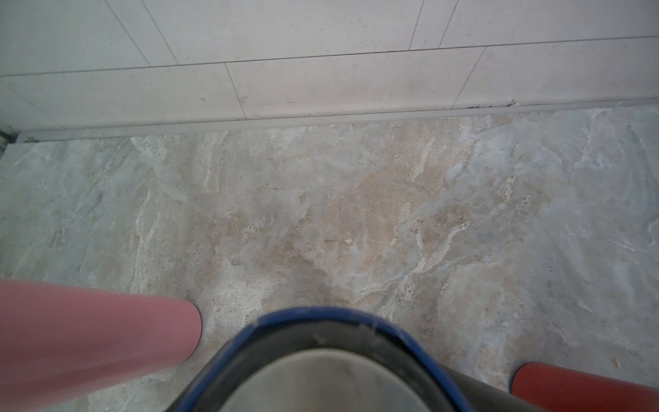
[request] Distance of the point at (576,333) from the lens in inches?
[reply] 9.4
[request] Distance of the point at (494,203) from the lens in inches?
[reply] 11.4
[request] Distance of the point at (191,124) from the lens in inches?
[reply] 13.7
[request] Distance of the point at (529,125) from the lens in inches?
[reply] 12.9
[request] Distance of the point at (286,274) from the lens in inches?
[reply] 10.6
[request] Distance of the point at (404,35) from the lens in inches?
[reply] 10.6
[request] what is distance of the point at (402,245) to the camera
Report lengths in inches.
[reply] 10.8
